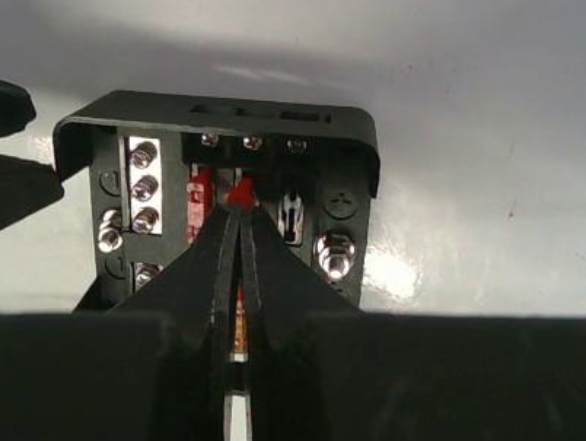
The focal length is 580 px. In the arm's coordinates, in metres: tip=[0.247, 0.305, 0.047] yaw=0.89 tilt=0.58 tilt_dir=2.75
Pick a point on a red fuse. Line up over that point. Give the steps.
Red fuse: pixel (198, 189)
Going straight down, the gripper lands at: (254, 168)
Offset right in the picture ≈ -0.009 m
Offset up in the picture ≈ 0.005 m (measured in the arm's xy plane; from this camera angle, the point appears below the landing spot)
Picture right, in the arm's axes = (cos(yaw), sin(yaw)) = (cos(0.89), sin(0.89)) = (0.629, 0.777)
Picture up, in the arm's axes = (-sin(yaw), cos(yaw)) = (-0.777, 0.629)
Move = offset right · picture right + offset up · picture up = -0.009 · (0.629, 0.777) + 0.005 · (-0.777, 0.629) = (-0.010, -0.004) m
New position = tip + move = (0.247, 0.305) + (-0.010, -0.004) = (0.237, 0.301) m
Length of the move = √((-0.010)² + (-0.004)²) = 0.011 m
Lined up before moving (within 0.02 m)? 0.011 < 0.02, so yes
